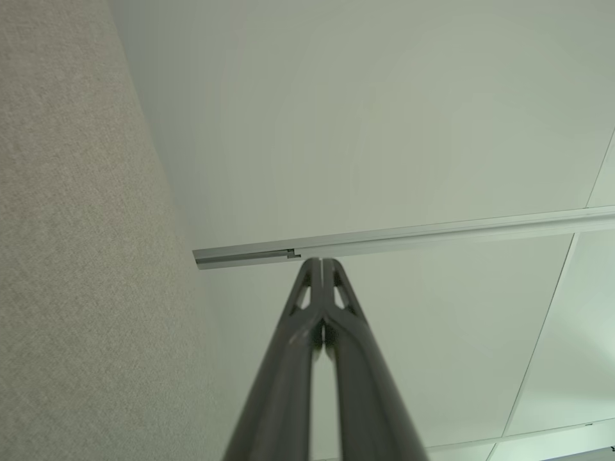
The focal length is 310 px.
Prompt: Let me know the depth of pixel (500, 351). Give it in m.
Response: 0.989 m.

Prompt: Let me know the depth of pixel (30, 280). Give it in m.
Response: 0.181 m.

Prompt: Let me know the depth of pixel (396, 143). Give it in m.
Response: 0.659 m.

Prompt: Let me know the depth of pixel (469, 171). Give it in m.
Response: 0.691 m.

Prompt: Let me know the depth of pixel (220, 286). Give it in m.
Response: 0.825 m.

